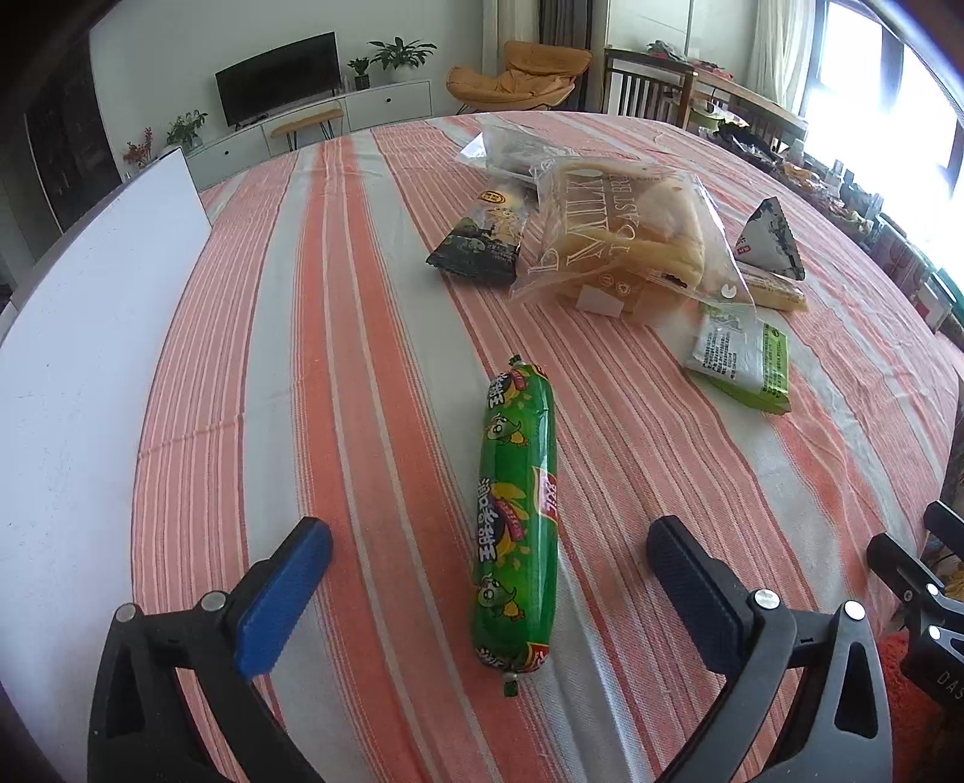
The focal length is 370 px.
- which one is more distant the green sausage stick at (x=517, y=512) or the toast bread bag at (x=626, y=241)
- the toast bread bag
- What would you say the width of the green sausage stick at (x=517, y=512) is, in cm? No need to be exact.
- 2 cm
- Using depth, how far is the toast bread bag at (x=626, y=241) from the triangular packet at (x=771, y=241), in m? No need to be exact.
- 0.14 m
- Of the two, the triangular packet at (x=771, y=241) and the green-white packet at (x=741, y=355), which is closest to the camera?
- the green-white packet
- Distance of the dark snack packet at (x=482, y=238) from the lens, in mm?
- 177 mm
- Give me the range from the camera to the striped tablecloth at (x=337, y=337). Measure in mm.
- 159 mm
